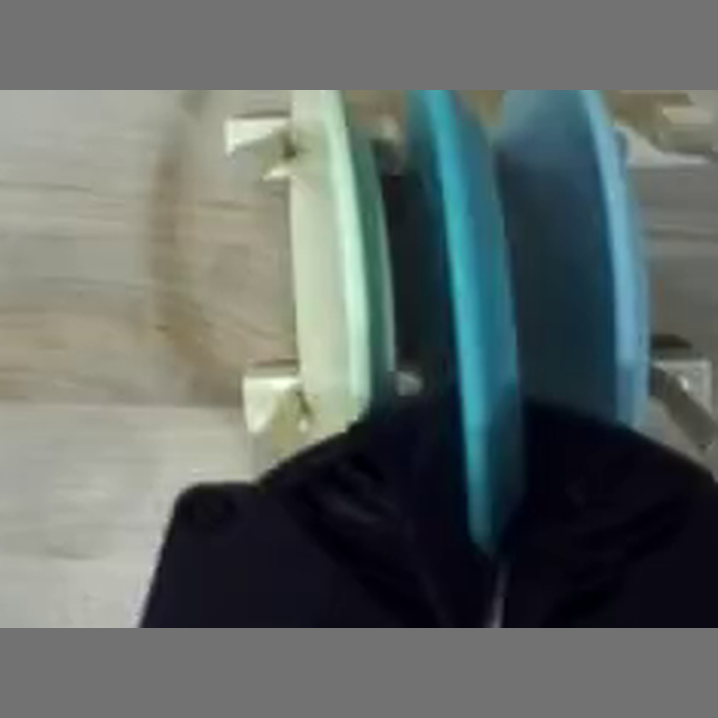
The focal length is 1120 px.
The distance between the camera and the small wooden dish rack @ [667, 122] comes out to twenty-eight centimetres.
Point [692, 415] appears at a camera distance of thirty centimetres.
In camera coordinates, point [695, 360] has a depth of thirty centimetres.
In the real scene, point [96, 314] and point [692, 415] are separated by seventeen centimetres, point to point.
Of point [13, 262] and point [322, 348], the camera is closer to point [322, 348].
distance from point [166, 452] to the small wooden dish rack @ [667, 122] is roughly sixteen centimetres
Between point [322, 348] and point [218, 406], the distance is six centimetres.
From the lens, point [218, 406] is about thirty-two centimetres away.
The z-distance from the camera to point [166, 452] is thirty-two centimetres.
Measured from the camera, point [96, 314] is thirty-one centimetres away.
